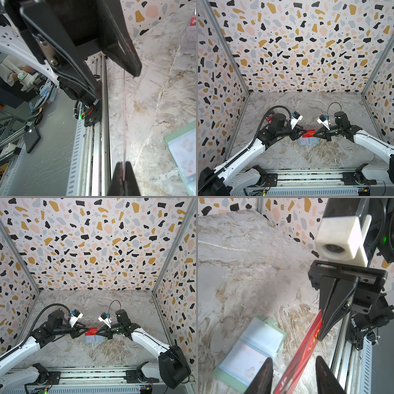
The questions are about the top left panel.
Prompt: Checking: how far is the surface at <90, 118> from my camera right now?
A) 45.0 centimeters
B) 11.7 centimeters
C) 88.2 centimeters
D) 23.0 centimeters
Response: A

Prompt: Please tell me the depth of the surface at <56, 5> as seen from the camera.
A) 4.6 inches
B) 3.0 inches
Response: A

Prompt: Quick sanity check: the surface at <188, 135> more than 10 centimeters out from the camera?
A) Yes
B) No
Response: A

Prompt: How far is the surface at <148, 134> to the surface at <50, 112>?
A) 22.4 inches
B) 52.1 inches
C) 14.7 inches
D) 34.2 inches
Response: A

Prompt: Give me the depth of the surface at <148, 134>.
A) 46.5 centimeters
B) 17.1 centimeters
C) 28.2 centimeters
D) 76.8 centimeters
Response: C

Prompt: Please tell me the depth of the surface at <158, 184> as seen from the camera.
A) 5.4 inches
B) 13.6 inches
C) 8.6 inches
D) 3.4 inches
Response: C

